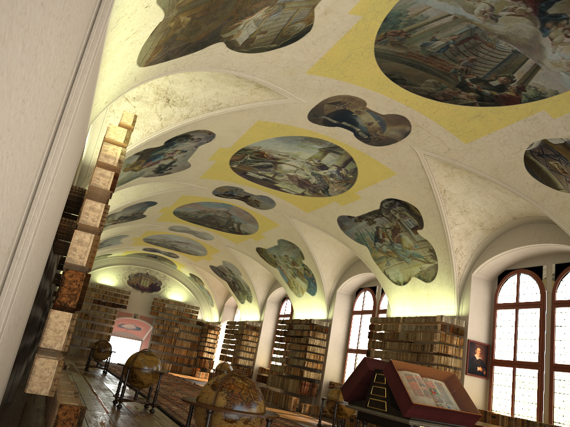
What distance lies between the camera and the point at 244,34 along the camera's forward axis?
25.4 feet

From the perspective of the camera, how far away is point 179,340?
35184 mm

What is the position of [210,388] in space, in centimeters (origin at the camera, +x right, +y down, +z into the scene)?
(-93, 207, 615)

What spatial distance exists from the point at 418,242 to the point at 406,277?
1.76m

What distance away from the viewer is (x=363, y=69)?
971 centimetres

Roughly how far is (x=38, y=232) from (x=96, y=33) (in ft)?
5.08

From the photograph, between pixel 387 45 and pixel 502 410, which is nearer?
pixel 387 45

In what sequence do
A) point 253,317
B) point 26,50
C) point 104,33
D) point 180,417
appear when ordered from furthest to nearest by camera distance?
1. point 253,317
2. point 180,417
3. point 104,33
4. point 26,50

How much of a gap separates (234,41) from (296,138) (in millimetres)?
5476

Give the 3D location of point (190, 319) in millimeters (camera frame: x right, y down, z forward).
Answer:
(-7042, 7136, 36621)

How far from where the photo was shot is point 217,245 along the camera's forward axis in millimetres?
26878

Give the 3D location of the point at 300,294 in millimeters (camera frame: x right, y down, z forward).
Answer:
(740, 3437, 23851)

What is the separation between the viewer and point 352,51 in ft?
29.8

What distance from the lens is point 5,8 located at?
1384 mm

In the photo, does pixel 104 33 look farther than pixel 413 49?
No

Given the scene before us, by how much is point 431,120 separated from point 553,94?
256cm

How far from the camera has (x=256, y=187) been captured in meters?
17.5

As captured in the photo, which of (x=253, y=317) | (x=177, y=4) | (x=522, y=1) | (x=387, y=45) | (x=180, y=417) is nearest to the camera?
(x=177, y=4)

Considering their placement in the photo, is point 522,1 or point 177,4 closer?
point 177,4

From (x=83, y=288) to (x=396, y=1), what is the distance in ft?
20.7

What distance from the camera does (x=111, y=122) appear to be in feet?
35.3

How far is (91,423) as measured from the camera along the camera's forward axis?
8.96 m

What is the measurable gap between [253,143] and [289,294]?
41.8 feet
